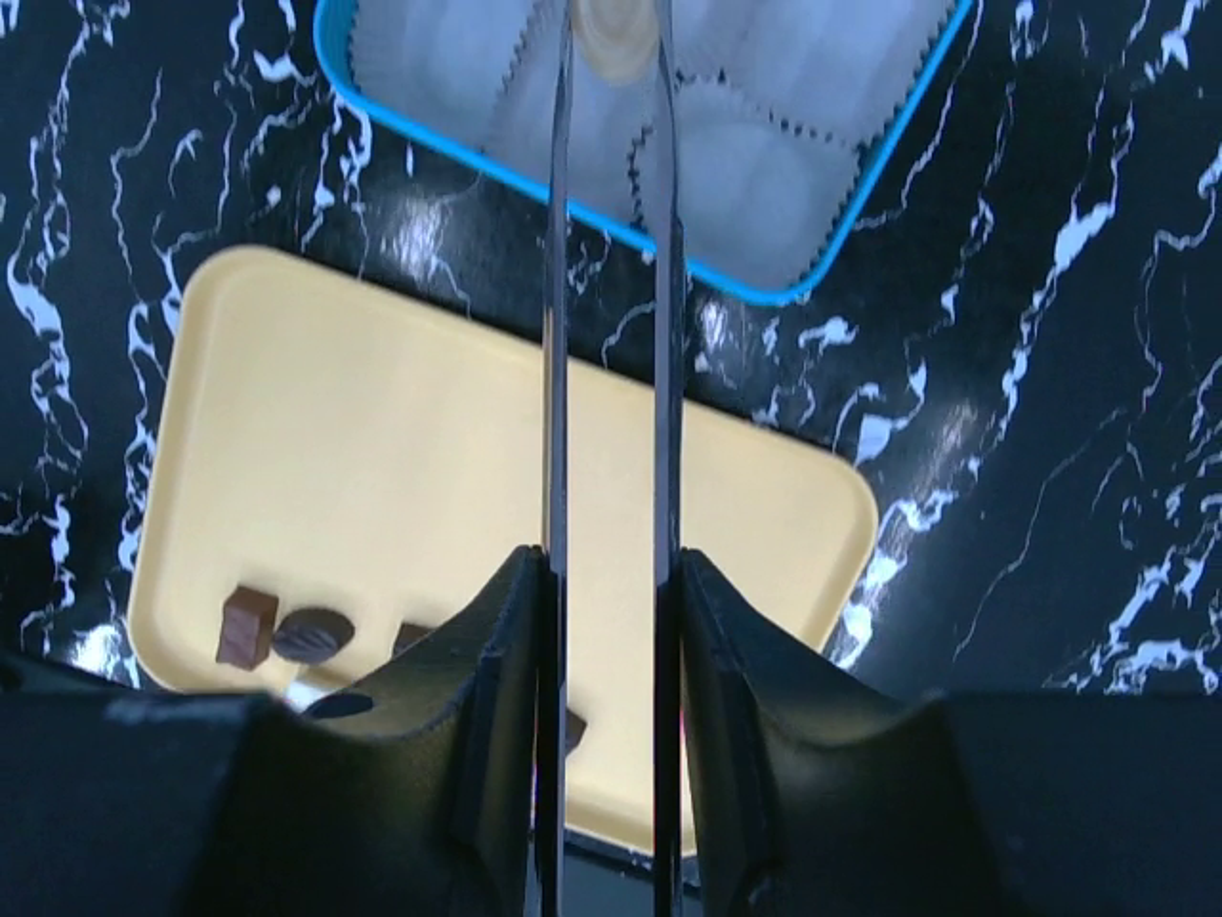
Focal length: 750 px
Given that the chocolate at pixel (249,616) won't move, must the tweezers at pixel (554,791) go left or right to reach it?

Left.

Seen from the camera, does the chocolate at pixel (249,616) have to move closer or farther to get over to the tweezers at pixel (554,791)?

Closer.

